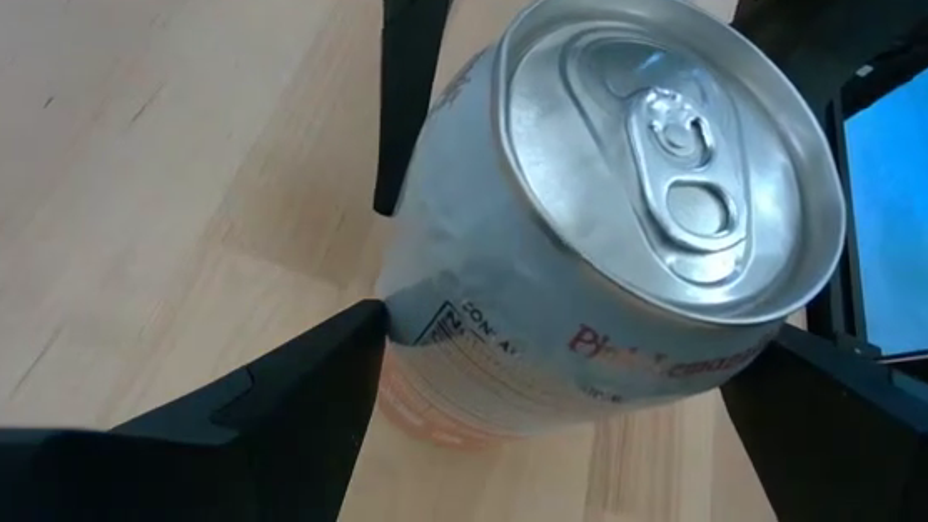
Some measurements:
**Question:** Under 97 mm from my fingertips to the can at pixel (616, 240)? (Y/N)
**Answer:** Y

